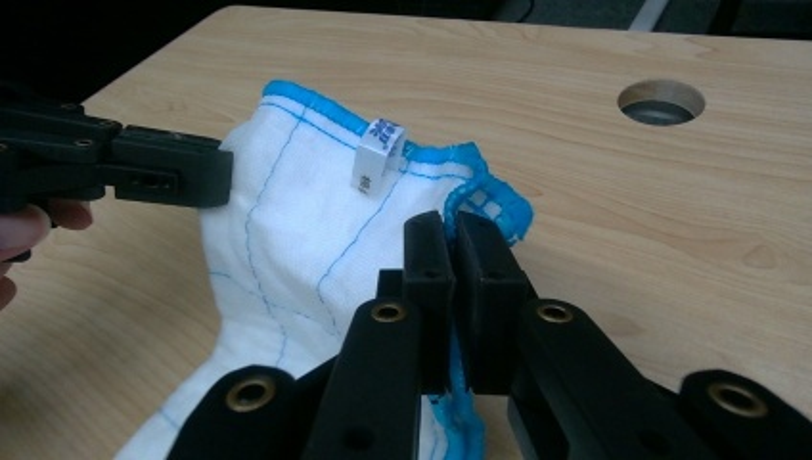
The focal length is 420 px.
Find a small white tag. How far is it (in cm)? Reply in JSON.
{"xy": [380, 148], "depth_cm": 11.7}
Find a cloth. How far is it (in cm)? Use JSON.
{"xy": [303, 236], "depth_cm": 14.1}
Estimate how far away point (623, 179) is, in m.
0.24
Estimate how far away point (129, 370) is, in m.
0.23
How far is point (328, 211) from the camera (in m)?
0.14
